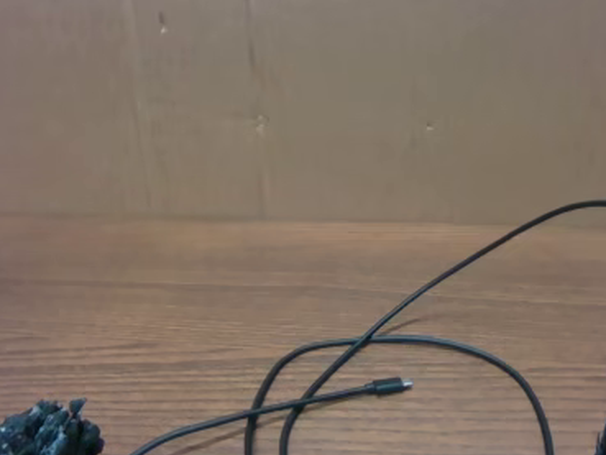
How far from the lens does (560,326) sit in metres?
0.42

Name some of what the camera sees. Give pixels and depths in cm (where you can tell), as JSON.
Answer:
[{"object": "cable", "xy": [286, 439]}, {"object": "brown wall", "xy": [317, 76], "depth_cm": 58.5}]

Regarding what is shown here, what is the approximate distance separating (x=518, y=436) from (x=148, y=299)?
0.34 metres

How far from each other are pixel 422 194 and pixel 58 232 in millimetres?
438

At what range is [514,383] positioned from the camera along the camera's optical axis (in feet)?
1.19

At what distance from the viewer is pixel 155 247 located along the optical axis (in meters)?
0.61

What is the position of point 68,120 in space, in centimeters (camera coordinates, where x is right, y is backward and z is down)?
(-28.1, -66.5, -12.8)

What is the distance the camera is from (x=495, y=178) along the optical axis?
1.920ft

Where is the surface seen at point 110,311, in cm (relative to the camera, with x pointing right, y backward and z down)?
(-17.1, -49.1, 7.6)

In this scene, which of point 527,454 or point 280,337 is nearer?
point 527,454

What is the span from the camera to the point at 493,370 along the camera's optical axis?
37.6cm

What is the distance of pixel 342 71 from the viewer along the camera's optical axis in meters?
0.58

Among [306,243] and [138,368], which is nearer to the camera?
[138,368]

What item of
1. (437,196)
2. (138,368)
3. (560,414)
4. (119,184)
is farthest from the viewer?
(119,184)

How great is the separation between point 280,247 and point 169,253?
4.70 inches

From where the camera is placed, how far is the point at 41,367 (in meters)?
0.42

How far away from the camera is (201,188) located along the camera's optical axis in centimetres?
66.4

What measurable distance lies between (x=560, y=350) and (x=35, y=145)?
2.083ft
